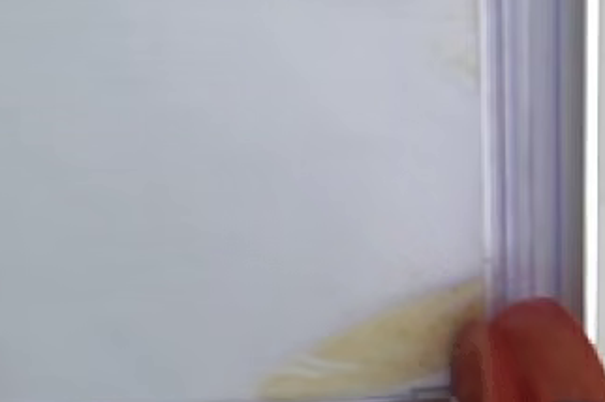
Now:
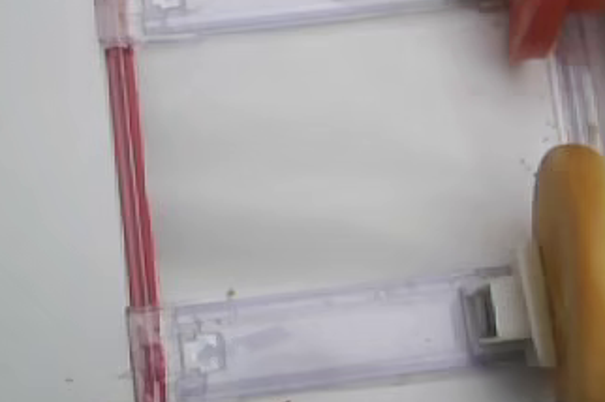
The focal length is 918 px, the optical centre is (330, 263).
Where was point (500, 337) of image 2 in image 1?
out of view
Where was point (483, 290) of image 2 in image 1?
out of view
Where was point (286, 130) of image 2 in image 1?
out of view
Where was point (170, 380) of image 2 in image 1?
out of view
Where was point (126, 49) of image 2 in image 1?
out of view
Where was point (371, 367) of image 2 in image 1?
out of view
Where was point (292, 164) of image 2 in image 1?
out of view
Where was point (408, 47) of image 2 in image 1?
out of view
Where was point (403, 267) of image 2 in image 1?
out of view
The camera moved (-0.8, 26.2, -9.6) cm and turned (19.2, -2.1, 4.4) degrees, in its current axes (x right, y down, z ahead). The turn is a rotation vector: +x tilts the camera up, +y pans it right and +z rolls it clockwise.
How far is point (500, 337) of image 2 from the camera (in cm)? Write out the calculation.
Same point in image 1: out of view, so can't triangulate
Depth by eye ≈ 29.2 cm
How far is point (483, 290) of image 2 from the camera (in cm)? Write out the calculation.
Same point in image 1: out of view, so can't triangulate
Depth by eye ≈ 30.4 cm
